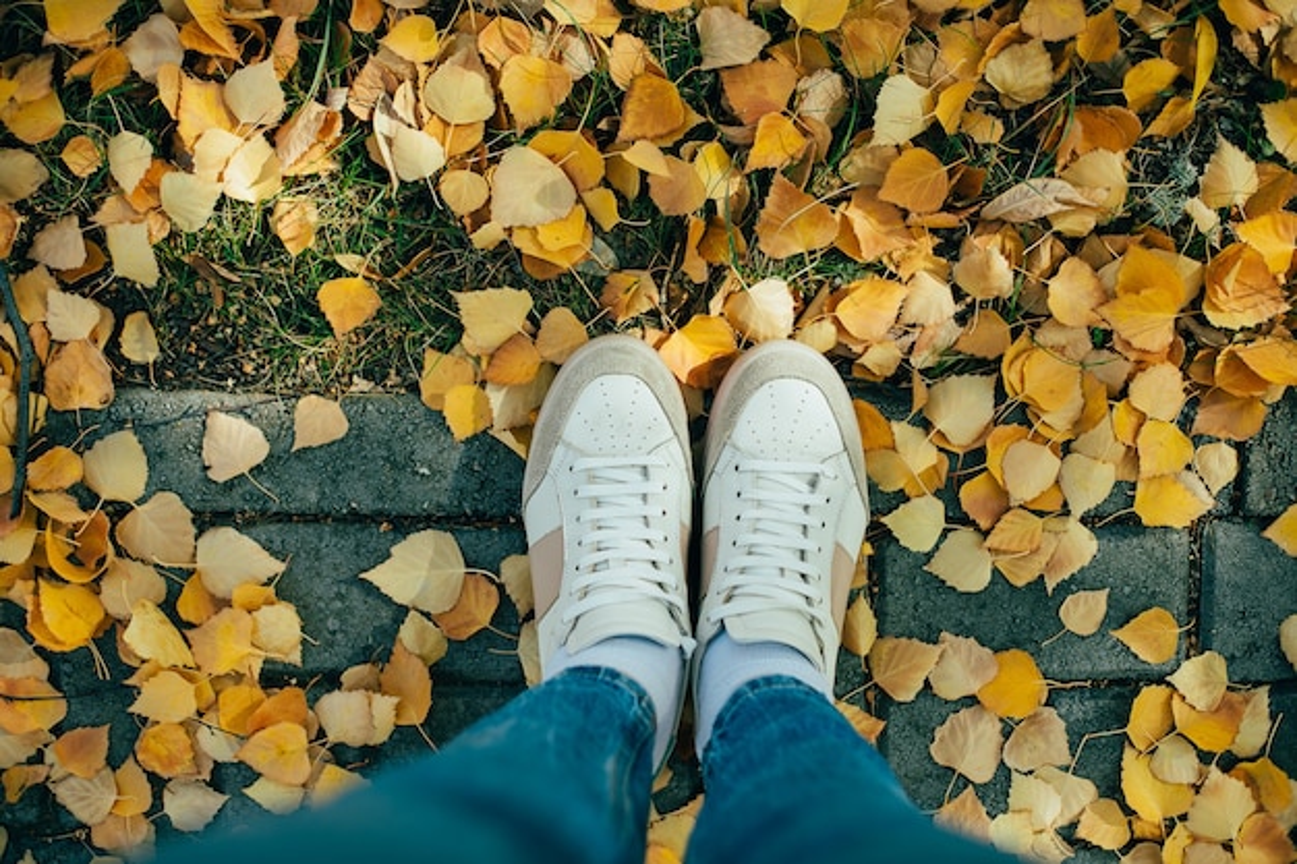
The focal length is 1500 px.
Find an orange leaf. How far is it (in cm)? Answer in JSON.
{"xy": [794, 222], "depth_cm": 92.7}
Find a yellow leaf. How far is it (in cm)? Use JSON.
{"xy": [421, 572], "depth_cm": 95.9}
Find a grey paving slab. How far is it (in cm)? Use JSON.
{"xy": [315, 477], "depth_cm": 96.5}
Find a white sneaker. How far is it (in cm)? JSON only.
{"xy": [784, 504], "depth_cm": 96.2}
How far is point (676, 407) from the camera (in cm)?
96.1
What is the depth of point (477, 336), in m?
0.94
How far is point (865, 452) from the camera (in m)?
0.97
